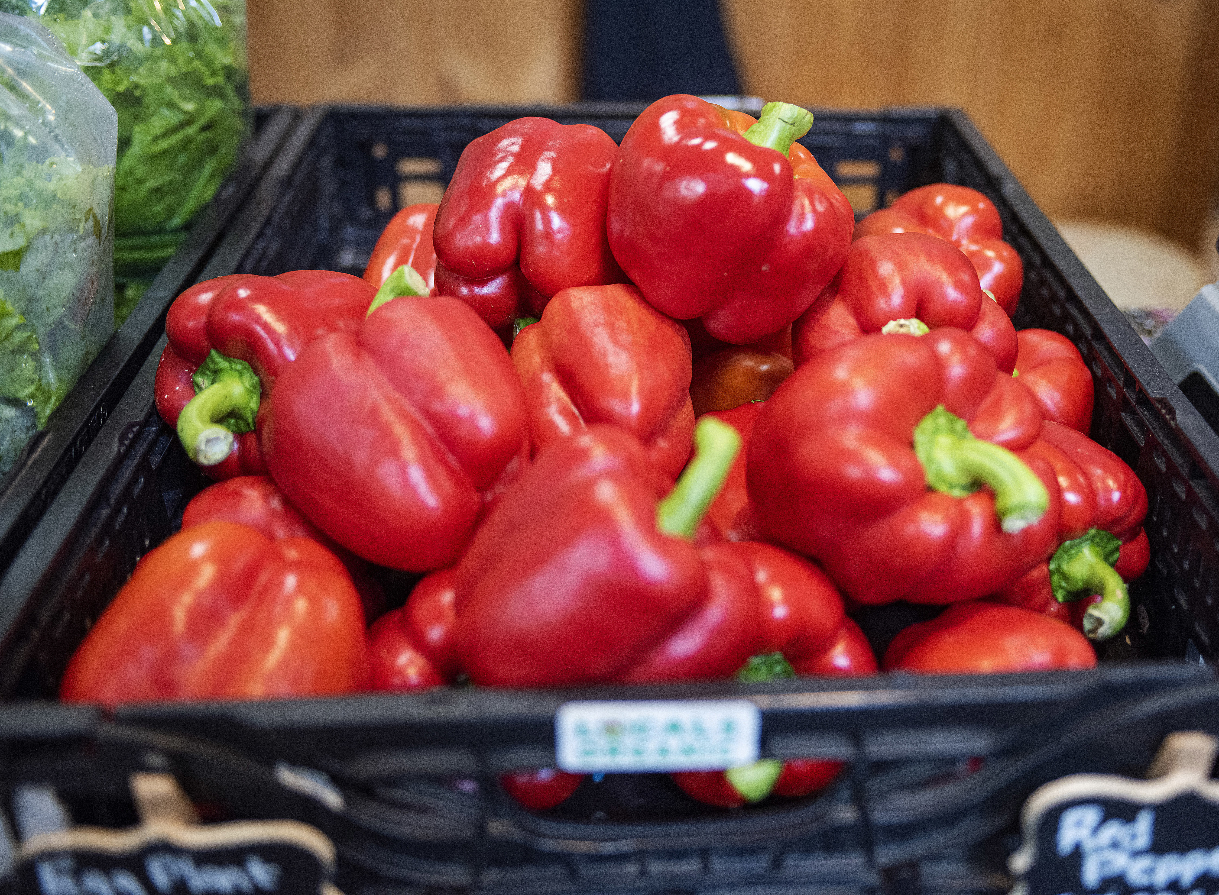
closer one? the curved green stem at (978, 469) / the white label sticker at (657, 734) the white label sticker
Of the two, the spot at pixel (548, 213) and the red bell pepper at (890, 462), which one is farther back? the spot at pixel (548, 213)
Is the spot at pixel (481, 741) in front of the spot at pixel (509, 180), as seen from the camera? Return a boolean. true
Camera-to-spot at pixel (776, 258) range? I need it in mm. around 519 millimetres
